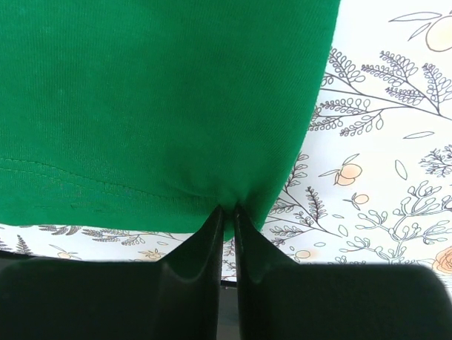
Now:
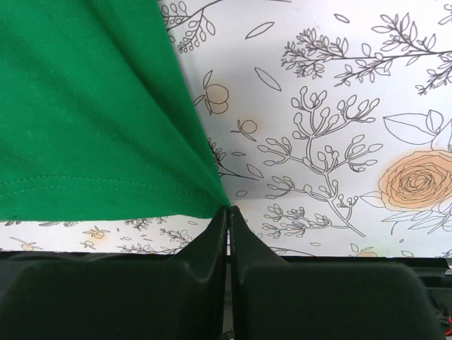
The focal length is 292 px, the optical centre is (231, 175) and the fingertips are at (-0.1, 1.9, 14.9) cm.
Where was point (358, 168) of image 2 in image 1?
[428, 242]
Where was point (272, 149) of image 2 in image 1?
[369, 218]
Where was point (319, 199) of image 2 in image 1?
[383, 257]
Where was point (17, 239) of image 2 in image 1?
[57, 247]
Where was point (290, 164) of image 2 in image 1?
[376, 230]
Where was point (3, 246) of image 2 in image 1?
[36, 251]
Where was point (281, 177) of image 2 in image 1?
[362, 238]
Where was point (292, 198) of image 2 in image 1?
[360, 254]
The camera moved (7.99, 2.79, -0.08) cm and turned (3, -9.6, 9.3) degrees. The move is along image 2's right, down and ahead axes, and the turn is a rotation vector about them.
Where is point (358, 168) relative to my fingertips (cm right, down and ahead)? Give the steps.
Match in image 1: (428, 242)
Lens distortion: small
Without the rotation = (428, 242) rotated by (-3, 9.6, -9.3) degrees = (524, 227)
Parallax in x = 524 − 358 = 166 px
Pixels from centre = 524 − 231 = 293 px
Depth = (focal length × move right − pixels from centre × move ahead) ÷ parallax = (292 × 7.99 − 293 × (-0.08)) ÷ 166 = (2333.08 − (-23.44)) ÷ 166 = 2356.52 ÷ 166 = 14.2 cm
Right of the camera = (x − centre x) × depth ÷ focal length = (358 − 231) × 14.2 ÷ 292 = 6.2 cm
Down from the camera = (y − centre y) × depth ÷ focal length = (168 − 175) × 14.2 ÷ 292 = -0.3 cm
From the fingertips = (right, down, depth) − fingertips = (6.2, -0.3, 14.2) − (-0.1, 1.9, 14.9) = (6.3, -2.2, -0.7) cm
Between the fingers? no
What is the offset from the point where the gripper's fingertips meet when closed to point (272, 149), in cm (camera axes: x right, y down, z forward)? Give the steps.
Match in image 1: (369, 218)
Lens distortion: small
Without the rotation = (369, 218) rotated by (-3, 9.6, -9.3) degrees = (443, 209)
Parallax in x = 443 − 272 = 171 px
Pixels from centre = 443 − 231 = 212 px
Depth = (focal length × move right − pixels from centre × move ahead) ÷ parallax = (292 × 7.99 − 212 × (-0.08)) ÷ 171 = (2333.08 − (-16.96)) ÷ 171 = 2350.04 ÷ 171 = 13.7 cm
Right of the camera = (x − centre x) × depth ÷ focal length = (272 − 231) × 13.7 ÷ 292 = 1.9 cm
Down from the camera = (y − centre y) × depth ÷ focal length = (149 − 175) × 13.7 ÷ 292 = -1.2 cm
From the fingertips = (right, down, depth) − fingertips = (1.9, -1.2, 13.7) − (-0.1, 1.9, 14.9) = (2.0, -3.1, -1.2) cm
Between the fingers? no
